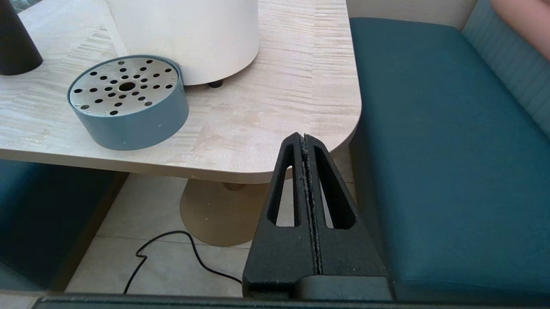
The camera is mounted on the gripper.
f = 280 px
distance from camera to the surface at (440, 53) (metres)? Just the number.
0.940
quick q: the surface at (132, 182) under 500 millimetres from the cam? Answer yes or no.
no
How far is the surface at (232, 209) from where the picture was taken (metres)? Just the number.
1.080
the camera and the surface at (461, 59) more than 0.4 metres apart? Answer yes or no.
yes
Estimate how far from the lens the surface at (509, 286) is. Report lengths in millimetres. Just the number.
486
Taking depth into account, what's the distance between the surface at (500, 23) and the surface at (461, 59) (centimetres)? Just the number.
18.4
